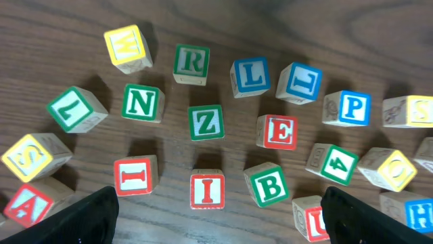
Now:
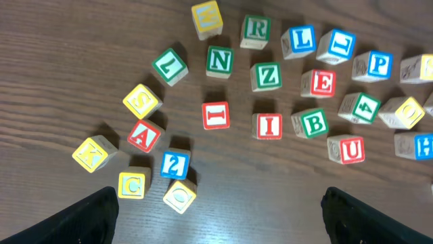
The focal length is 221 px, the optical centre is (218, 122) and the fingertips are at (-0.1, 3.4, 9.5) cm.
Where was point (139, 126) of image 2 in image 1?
[23, 192]
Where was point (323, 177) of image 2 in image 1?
out of view
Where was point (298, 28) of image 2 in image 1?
[247, 61]
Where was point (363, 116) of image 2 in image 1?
[336, 175]
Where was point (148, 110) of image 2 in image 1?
[38, 169]
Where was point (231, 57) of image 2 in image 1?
[156, 99]
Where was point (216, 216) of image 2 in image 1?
out of view
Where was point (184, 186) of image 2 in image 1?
out of view
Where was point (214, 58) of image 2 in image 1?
[132, 99]
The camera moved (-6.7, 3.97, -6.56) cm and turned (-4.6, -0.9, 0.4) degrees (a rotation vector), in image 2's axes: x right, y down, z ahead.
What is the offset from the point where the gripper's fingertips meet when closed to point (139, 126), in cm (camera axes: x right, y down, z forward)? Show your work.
In image 1: (23, 192)
Lens distortion: small
Without the rotation = (23, 192) rotated by (4.6, 0.9, -0.4) degrees = (34, 173)
Parallax in x = 34 − 139 = -105 px
Pixels from centre = 34 − 218 = -184 px
Depth = (focal length × move right − pixels from centre × move ahead) / parallax = (221 × (-6.7) − (-184) × (-6.56)) / (-105) = (-1480.7 − 1207.04) / (-105) = -2687.74 / (-105) = 25.6 cm
Right of the camera = (x − centre x) × depth / focal length = (139 − 218) × 25.6 / 221 = -9.2 cm
Down from the camera = (y − centre y) × depth / focal length = (126 − 122) × 25.6 / 221 = 0.5 cm
Offset = (right, down, depth) − fingertips = (-9.2, 0.5, 25.6) − (-0.1, 3.4, 9.5) = (-9.1, -2.9, 16.1) cm
Between the fingers? no
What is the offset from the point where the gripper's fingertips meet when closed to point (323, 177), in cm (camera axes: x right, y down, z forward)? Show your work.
In image 1: out of view, so can't triangulate
Estimated depth ≈ 29.9 cm
Right of the camera ≈ 14.3 cm
Down from the camera ≈ 7.6 cm
Offset = (right, down, depth) − fingertips = (14.3, 7.6, 29.9) − (-0.1, 3.4, 9.5) = (14.4, 4.2, 20.4) cm
Between the fingers? no
